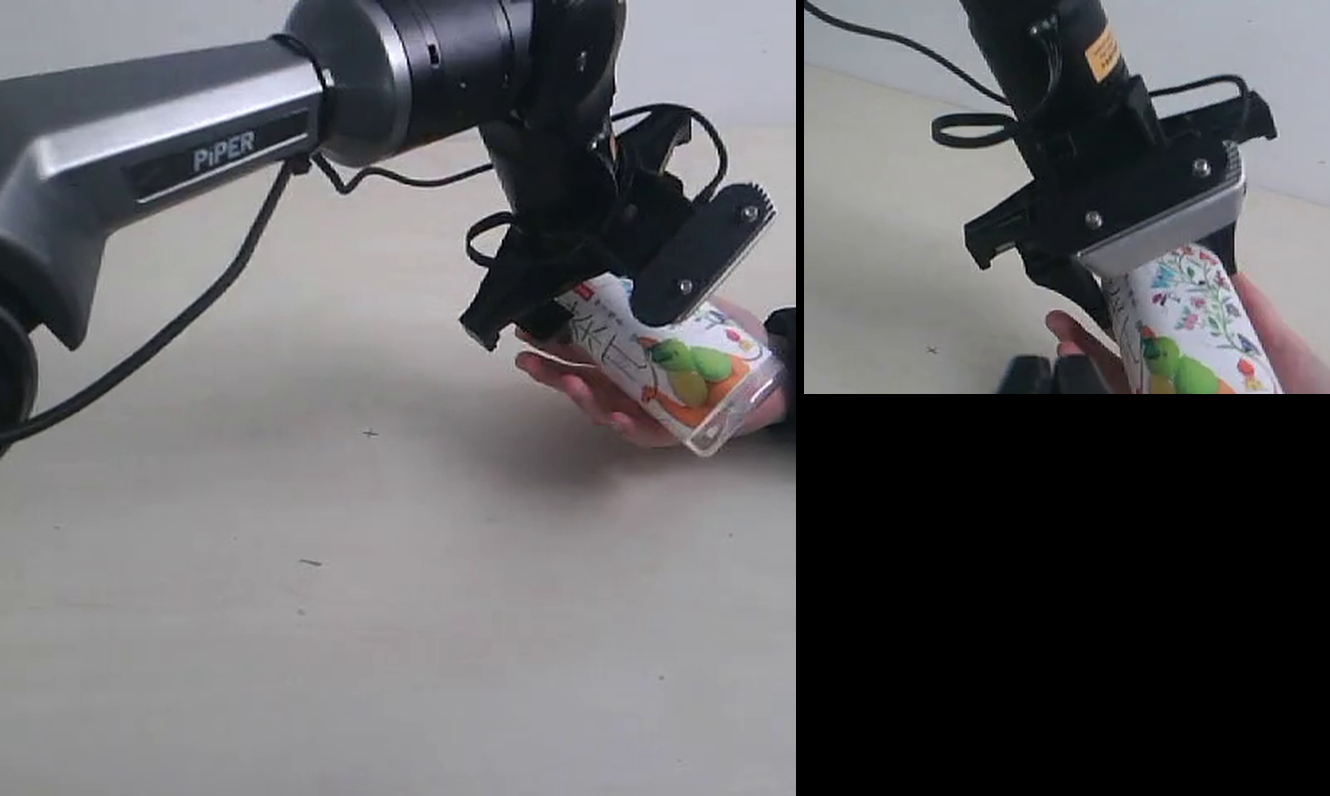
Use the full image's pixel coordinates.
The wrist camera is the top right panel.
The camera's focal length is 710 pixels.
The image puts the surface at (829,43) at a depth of 959 millimetres.
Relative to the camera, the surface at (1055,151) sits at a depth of 297 millimetres.
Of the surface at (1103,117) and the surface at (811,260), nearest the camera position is the surface at (1103,117).
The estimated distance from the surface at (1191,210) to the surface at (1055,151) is 61 millimetres.
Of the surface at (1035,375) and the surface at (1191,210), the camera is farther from the surface at (1191,210).
